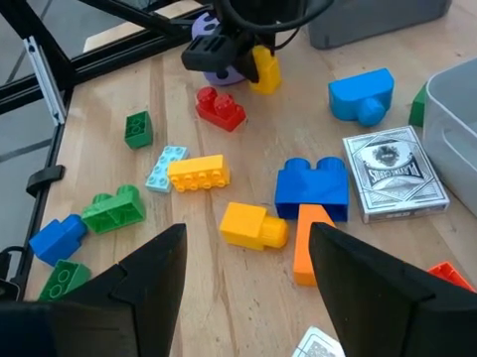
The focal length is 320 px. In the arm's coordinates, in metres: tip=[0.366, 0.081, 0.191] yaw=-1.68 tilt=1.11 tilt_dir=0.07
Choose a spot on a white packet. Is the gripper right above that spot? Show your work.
White packet: at (390, 171)
Spot straight below the gripper: (311, 350)
Gap right in the image ≈ 0.098 m
Gap up in the image ≈ 0.140 m
Image right, in the arm's axes = (cos(yaw), sin(yaw)) = (cos(-1.68), sin(-1.68)) = (-0.109, -0.994)
Image up, in the arm's axes = (-sin(yaw), cos(yaw)) = (0.994, -0.109)
Move = gap right * image right + gap up * image up = 0.098 * (-0.109, -0.994) + 0.140 * (0.994, -0.109) = (0.128, -0.113) m
New position = tip + move = (0.366, 0.081) + (0.128, -0.113) = (0.494, -0.032) m
Distance to move = sqrt(0.128^2 + (-0.113)^2) = 0.171 m
Lined up (within 0.02 m)? 0.171 >= 0.02, so no
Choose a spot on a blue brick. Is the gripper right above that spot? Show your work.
Blue brick: at (312, 185)
Spot straight below the gripper: (311, 350)
Gap right in the image ≈ 0.029 m
Gap up in the image ≈ 0.131 m
Image right, in the arm's axes = (cos(yaw), sin(yaw)) = (cos(-1.68), sin(-1.68)) = (-0.109, -0.994)
Image up, in the arm's axes = (-sin(yaw), cos(yaw)) = (0.994, -0.109)
Move = gap right * image right + gap up * image up = 0.029 * (-0.109, -0.994) + 0.131 * (0.994, -0.109) = (0.127, -0.043) m
New position = tip + move = (0.366, 0.081) + (0.127, -0.043) = (0.493, 0.038) m
Distance to move = sqrt(0.127^2 + (-0.043)^2) = 0.134 m
Lined up (within 0.02 m)? 0.134 >= 0.02, so no
